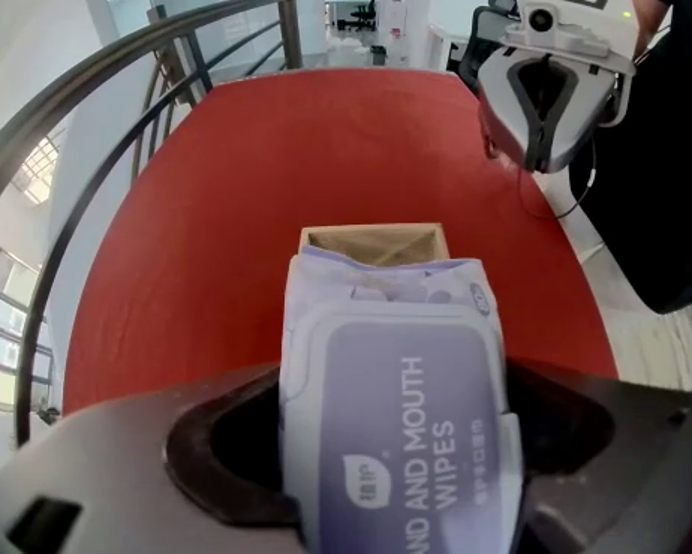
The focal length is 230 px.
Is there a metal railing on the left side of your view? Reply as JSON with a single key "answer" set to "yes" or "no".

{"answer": "yes"}

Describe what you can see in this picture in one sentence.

A gripper holds a purple and white pack of hand and mouth wipes in front of an open wooden box on a red surface, with a metal railing on the left and another gripper-like device at the upper right.

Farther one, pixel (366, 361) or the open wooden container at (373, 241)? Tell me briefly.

That would be the open wooden container at (373, 241).

